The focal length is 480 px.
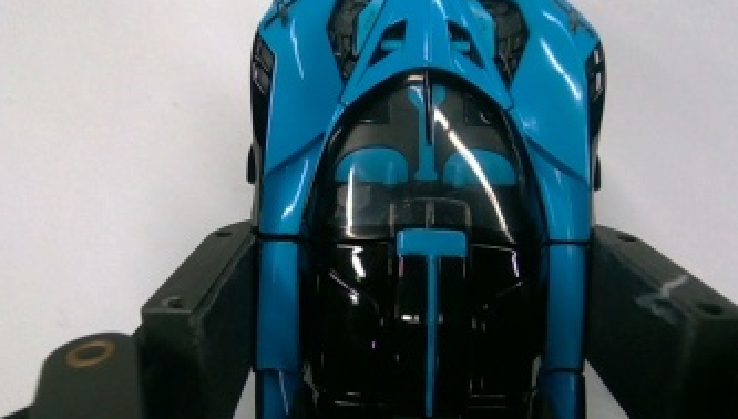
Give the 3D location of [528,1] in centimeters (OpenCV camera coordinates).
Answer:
(2.8, -3.7, 8.5)

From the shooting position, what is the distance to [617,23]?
0.172 m

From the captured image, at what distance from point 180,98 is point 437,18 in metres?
0.105

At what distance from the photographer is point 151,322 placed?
6.2 centimetres

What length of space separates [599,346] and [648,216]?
8.5cm

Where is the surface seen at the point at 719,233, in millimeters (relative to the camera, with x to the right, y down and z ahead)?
(106, 7, 144)

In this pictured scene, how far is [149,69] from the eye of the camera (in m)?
0.162

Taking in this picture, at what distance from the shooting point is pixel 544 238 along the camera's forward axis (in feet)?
0.270

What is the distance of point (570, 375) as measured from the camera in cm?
7.9

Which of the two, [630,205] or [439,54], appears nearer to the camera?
[439,54]

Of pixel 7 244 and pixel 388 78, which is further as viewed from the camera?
pixel 7 244

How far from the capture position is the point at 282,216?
8.0 centimetres

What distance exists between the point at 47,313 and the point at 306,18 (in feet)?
0.364

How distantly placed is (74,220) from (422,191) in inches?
4.58

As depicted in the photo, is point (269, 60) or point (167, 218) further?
point (167, 218)

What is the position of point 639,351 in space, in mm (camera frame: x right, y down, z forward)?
(39, 21, 69)

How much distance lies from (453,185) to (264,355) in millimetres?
42

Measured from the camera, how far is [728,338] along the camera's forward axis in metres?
0.060

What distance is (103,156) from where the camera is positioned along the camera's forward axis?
0.493 feet

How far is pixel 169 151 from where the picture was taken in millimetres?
152

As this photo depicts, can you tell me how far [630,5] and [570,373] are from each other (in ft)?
0.503
